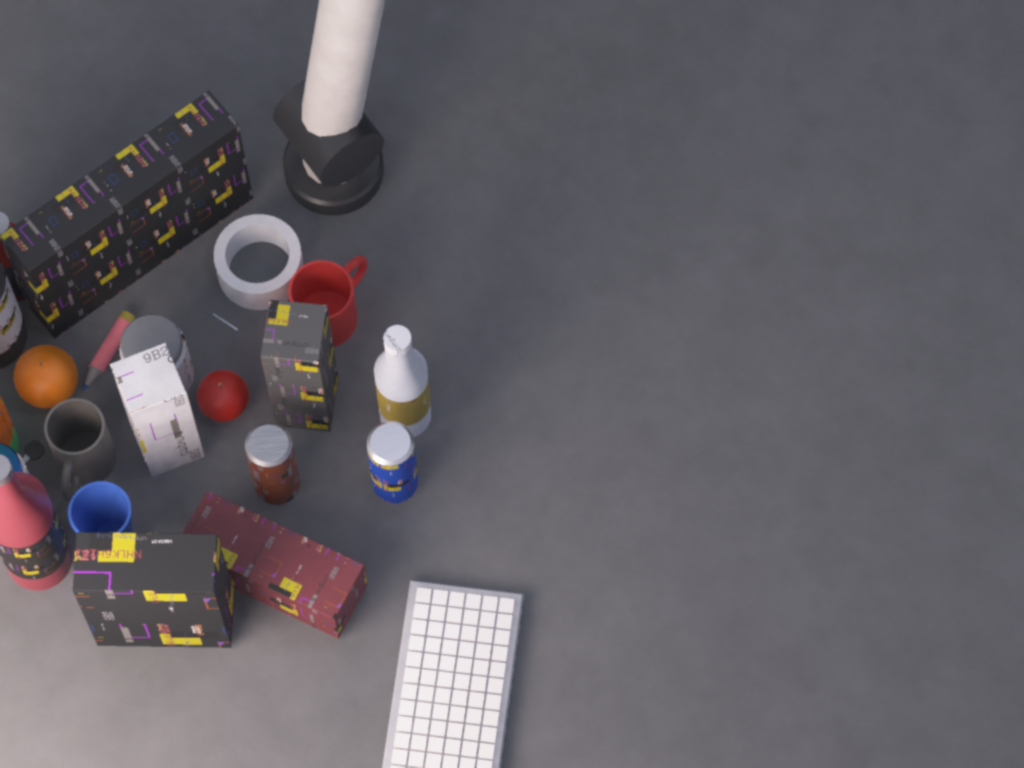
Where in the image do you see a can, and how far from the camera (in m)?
(392, 462), 3.362 m

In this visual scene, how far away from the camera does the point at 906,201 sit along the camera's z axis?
11.892ft

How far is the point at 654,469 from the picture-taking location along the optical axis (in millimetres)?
3498

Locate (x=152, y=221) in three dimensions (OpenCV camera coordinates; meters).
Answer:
(-0.416, -0.188, 3.495)

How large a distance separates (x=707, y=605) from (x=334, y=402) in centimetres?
49.6

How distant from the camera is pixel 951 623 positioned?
342.6 centimetres

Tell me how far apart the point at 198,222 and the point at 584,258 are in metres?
0.46

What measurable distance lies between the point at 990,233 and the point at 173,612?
1080 mm

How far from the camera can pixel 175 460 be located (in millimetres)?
3482

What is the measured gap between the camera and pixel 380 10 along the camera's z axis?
3304 mm

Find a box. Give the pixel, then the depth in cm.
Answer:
[158,409], 333.2 cm

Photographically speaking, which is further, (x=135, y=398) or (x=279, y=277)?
(x=279, y=277)

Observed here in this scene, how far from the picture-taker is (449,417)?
11.562 feet

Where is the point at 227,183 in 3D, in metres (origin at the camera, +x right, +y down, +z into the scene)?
(-0.335, -0.236, 3.550)

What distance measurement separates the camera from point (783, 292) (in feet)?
11.75

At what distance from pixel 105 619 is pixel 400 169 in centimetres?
68.4

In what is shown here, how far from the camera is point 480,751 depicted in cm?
335.6

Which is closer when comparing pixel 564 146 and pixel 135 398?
pixel 135 398
